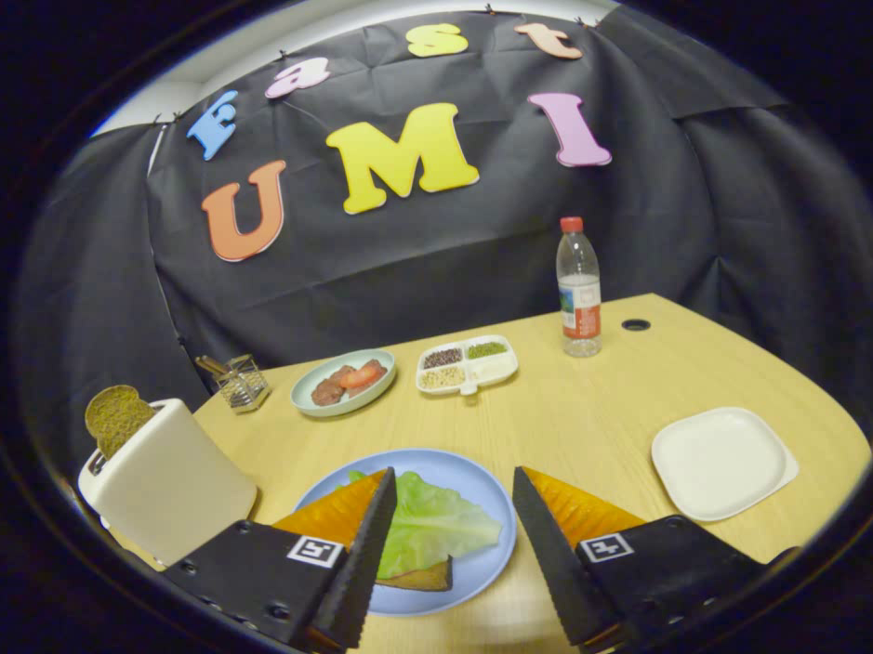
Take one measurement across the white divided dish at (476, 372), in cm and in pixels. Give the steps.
Real span ≈ 16.2 cm
Opposite edges: (416, 377), (516, 357)
Span in pixels = √((516 − 416)² + (377 − 357)²) = 102 px
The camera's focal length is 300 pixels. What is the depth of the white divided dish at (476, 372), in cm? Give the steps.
Distance = focal length × real span ÷ span in pixels = 300 × 16.2 ÷ 102 = 47.6 cm
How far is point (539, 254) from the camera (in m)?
0.738
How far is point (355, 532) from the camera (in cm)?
8.0
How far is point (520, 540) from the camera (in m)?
0.176
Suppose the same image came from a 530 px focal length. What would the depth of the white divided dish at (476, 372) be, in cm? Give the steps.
Distance = focal length × real span ÷ span in pixels = 530 × 16.2 ÷ 102 = 84.2 cm
